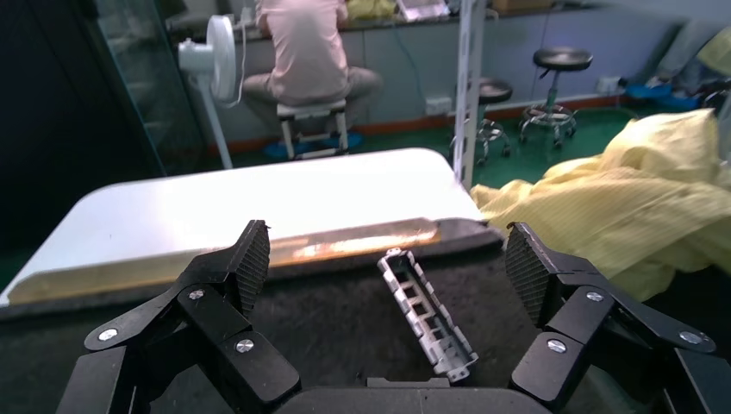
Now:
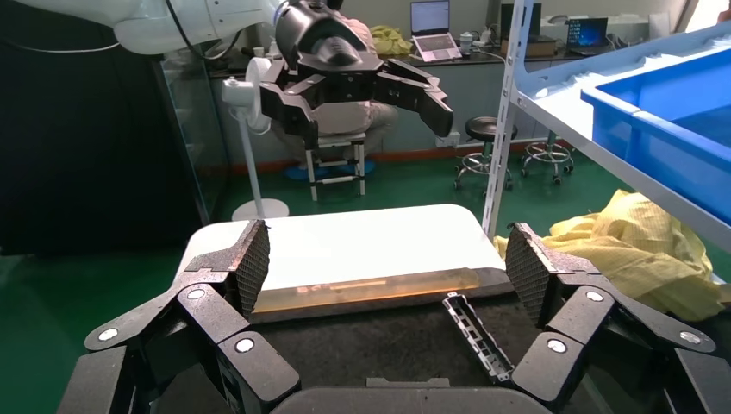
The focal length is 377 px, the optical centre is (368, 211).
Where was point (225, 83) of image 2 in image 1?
[180, 46]
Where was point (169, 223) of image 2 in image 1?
hidden
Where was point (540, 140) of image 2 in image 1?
[539, 102]
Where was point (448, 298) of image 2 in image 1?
[387, 258]
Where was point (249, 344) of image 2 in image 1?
on the gripper
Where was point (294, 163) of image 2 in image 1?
[273, 139]
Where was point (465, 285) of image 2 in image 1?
[417, 239]
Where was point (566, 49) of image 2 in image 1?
[565, 1]
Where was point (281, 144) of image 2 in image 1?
[257, 119]
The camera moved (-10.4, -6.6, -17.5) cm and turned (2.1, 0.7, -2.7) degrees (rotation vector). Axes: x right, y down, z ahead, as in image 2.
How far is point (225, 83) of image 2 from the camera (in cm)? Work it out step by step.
In image 1: (180, 46)
Lens distortion: small
Corrected for the turn = (180, 46) rotated by (-2.1, -0.7, 2.7) degrees = (185, 53)
Shift in x = 185 − 225 = -40 px
Pixels from centre = 185 − 368 = -183 px
Depth = (focal length × move right − pixels from centre × move ahead) / shift = (377 × (-10.4) − (-183) × (-17.5)) / (-40) = (-3920.8 − 3202.5) / (-40) = -7123.3 / (-40) = 178.1 cm
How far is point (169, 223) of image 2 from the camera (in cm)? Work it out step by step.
In image 1: hidden, so can't triangulate
Depth by eye ≈ 184.6 cm
